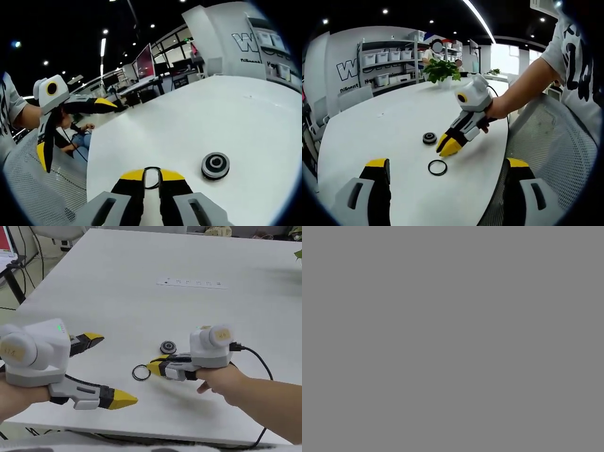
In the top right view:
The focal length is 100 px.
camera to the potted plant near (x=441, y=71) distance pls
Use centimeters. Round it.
84 cm
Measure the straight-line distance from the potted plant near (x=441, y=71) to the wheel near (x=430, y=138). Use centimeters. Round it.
72 cm
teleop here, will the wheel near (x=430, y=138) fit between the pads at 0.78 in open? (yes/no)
no
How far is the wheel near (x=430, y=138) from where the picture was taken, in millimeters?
279 mm
